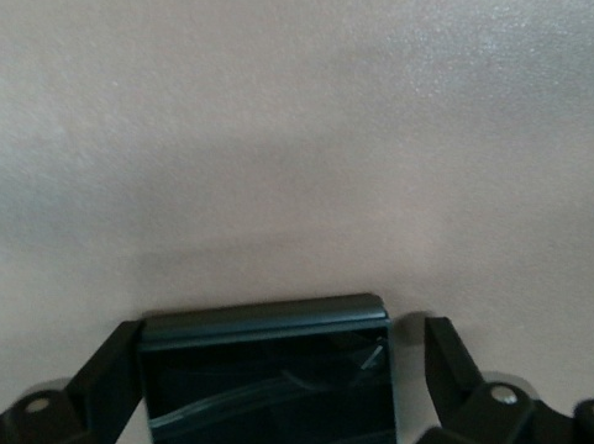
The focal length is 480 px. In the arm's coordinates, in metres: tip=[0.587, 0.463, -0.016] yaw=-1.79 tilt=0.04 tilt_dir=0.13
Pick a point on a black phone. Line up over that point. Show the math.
Black phone: pixel (267, 375)
Going straight down, the gripper lands at: (286, 328)
Error right in the picture ≈ -0.003 m
Error up in the picture ≈ -0.002 m
Picture right, in the arm's axes = (cos(yaw), sin(yaw)) = (cos(-1.79), sin(-1.79)) = (-0.217, -0.976)
Picture up, in the arm's axes = (-sin(yaw), cos(yaw)) = (0.976, -0.217)
Move = error right * picture right + error up * picture up = -0.003 * (-0.217, -0.976) + (-0.002) * (0.976, -0.217) = (-0.001, 0.003) m
New position = tip + move = (0.587, 0.463) + (-0.001, 0.003) = (0.586, 0.466) m
Distance to move = sqrt((-0.001)^2 + 0.003^2) = 0.003 m
Already lined up (within 0.02 m)? 0.003 < 0.02, so yes
